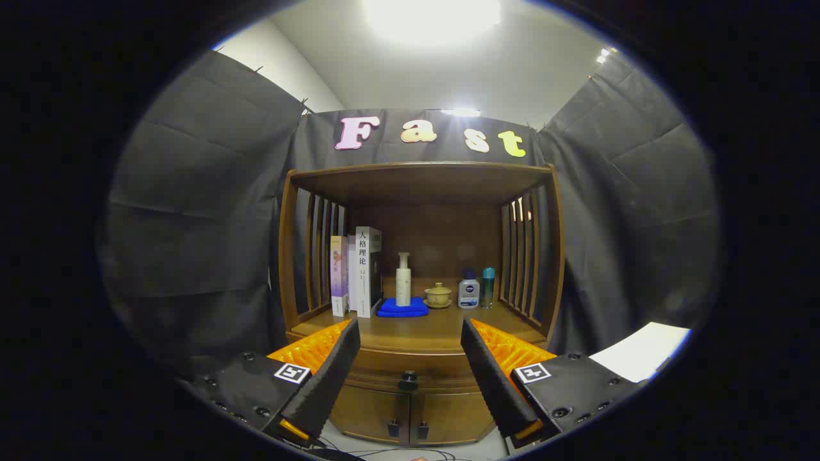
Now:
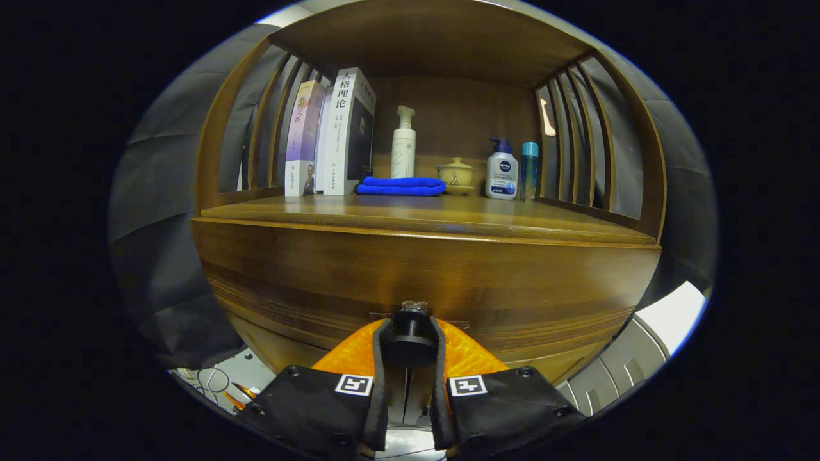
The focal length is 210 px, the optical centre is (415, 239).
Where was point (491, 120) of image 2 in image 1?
[464, 245]
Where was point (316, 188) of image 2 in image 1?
[351, 308]
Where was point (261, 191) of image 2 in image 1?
[317, 310]
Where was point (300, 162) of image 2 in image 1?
[341, 297]
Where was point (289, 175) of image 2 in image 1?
[335, 304]
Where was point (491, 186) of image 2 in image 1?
[460, 301]
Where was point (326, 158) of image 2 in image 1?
[357, 296]
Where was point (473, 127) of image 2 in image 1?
[451, 253]
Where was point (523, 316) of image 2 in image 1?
[456, 381]
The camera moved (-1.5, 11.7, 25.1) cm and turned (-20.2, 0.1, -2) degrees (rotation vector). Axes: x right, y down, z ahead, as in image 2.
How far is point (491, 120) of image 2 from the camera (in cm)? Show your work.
Same point in image 1: (464, 245)
Lens distortion: too large to triangulate
Estimated depth ≈ 39.9 cm
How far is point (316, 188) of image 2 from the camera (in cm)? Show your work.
Same point in image 1: (351, 308)
Lens distortion: too large to triangulate
Estimated depth ≈ 31.5 cm
